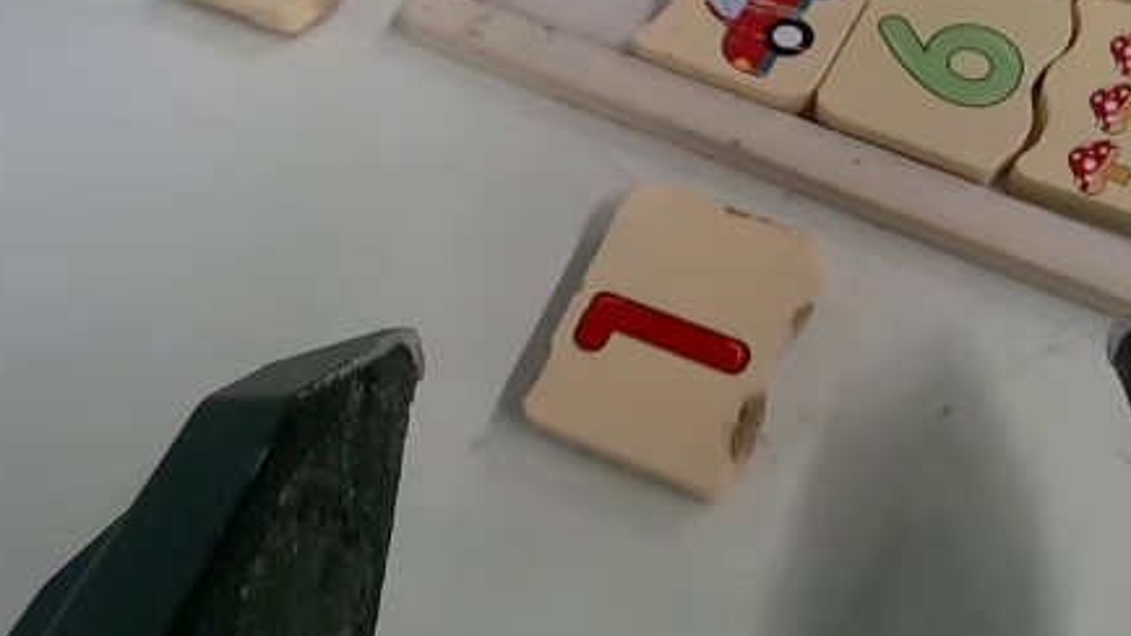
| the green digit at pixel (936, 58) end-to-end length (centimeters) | 1.8 |
